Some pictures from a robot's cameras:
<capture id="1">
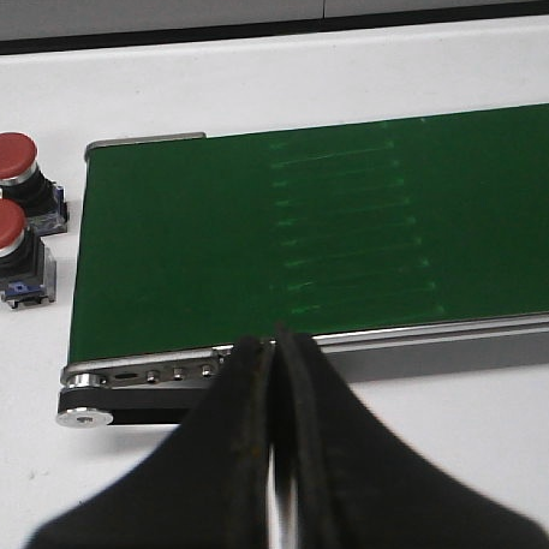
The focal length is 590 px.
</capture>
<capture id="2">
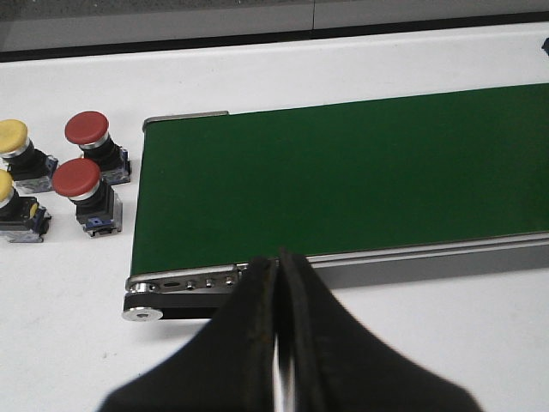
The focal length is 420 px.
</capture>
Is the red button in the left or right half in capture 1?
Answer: left
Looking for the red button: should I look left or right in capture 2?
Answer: left
